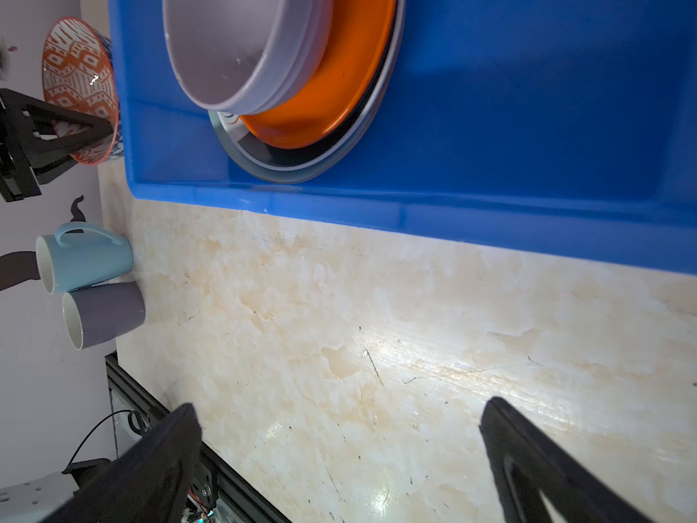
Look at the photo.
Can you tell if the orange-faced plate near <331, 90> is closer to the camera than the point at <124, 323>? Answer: Yep.
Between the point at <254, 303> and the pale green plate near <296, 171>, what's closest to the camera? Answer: The pale green plate near <296, 171>.
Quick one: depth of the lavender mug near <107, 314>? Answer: 45.1 cm.
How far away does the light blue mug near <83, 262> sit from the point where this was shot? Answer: 42.8 cm.
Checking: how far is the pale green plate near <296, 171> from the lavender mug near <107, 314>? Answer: 43.1 cm.
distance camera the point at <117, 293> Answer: 47.0 cm.
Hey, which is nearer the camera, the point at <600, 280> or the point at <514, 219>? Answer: The point at <514, 219>.
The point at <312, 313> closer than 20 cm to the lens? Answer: Nope.
